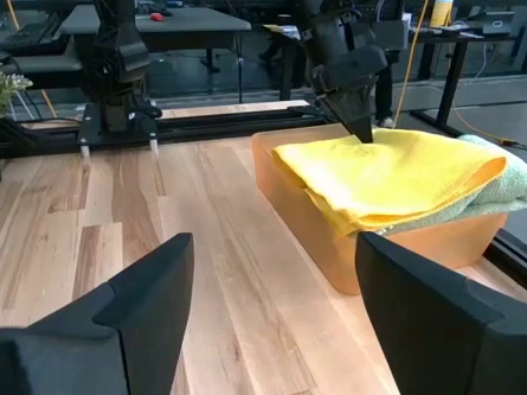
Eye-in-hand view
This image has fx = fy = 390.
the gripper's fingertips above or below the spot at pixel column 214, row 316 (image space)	above
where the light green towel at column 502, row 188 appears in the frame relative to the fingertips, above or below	above
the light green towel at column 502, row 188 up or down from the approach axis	down
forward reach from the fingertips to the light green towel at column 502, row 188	20 cm
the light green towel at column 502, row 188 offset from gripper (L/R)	right: 20 cm
